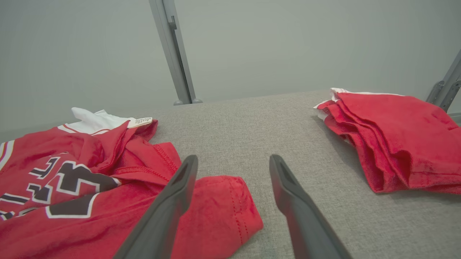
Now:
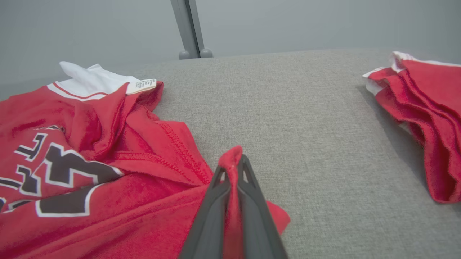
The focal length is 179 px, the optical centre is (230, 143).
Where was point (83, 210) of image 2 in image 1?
[86, 213]
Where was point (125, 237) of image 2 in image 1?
[118, 230]
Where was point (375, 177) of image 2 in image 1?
[324, 178]
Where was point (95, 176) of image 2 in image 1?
[98, 184]
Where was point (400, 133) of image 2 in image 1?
[345, 146]
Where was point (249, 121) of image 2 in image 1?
[226, 144]
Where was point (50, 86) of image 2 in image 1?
[60, 127]
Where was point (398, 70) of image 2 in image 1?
[336, 100]
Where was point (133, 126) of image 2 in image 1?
[131, 149]
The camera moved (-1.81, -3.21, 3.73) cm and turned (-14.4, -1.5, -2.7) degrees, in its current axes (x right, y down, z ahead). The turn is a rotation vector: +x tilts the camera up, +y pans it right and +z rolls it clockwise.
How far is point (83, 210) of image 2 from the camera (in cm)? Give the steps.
Match in image 1: (86, 213)
Lens distortion: small
Without the rotation = (86, 213) rotated by (14.4, 1.5, 2.7) degrees = (100, 158)
Parallax in y = 158 - 210 = -52 px
Pixels from centre = 158 - 143 = 15 px
Depth = (focal length · move down - pixels from centre · move ahead) / parallax = (179 · (-3.21) - 15 · 3.73) / (-52) = (-574.59 - 55.95) / (-52) = -630.54 / (-52) = 12.1 cm
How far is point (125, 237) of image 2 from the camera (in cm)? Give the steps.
Match in image 1: (118, 230)
Lens distortion: small
Without the rotation = (118, 230) rotated by (14.4, 1.5, 2.7) degrees = (130, 174)
Parallax in y = 174 - 237 = -63 px
Pixels from centre = 174 - 143 = 31 px
Depth = (focal length · move down - pixels from centre · move ahead) / parallax = (179 · (-3.21) - 31 · 3.73) / (-63) = (-574.59 - 115.63) / (-63) = -690.22 / (-63) = 11.0 cm
